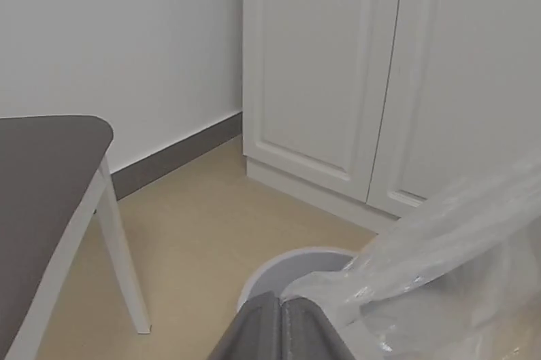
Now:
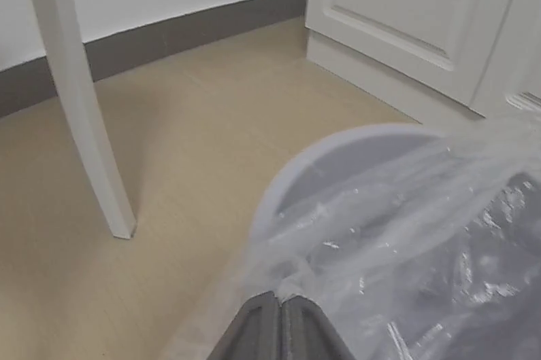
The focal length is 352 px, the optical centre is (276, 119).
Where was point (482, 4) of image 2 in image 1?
[361, 137]
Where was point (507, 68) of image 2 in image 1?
[385, 176]
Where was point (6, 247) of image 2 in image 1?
[62, 353]
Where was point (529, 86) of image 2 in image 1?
[402, 185]
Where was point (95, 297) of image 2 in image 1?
out of view
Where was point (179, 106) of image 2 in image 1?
[159, 231]
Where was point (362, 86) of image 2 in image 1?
[291, 194]
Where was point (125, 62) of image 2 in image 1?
hidden
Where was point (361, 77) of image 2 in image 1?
[290, 187]
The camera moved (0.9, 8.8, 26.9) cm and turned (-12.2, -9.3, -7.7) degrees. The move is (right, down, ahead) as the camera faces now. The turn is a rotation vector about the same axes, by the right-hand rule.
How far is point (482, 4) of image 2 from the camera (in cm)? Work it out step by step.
In image 1: (361, 137)
Lens distortion: too large to triangulate
Estimated depth ≈ 48.1 cm
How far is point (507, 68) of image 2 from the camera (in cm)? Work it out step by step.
In image 1: (385, 176)
Lens distortion: too large to triangulate
Estimated depth ≈ 48.9 cm
